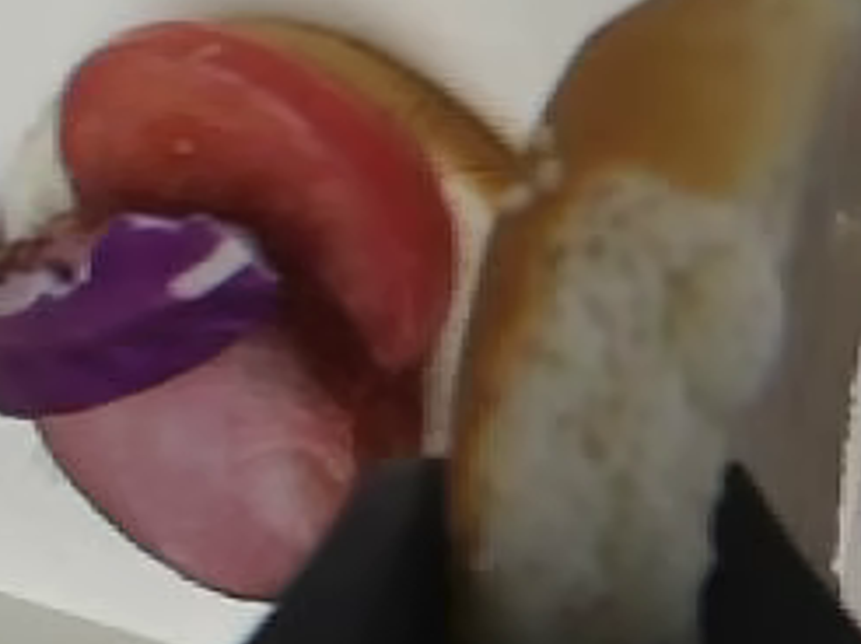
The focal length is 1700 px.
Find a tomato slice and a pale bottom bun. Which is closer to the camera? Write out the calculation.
Tomato slice: at (187, 117), depth ≈ 21.7 cm
Pale bottom bun: at (670, 316), depth ≈ 9.3 cm
Depths: 9.3 < 21.7
Closer: pale bottom bun
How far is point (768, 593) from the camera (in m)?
0.097
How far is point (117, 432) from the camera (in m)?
0.240
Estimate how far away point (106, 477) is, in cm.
24.6
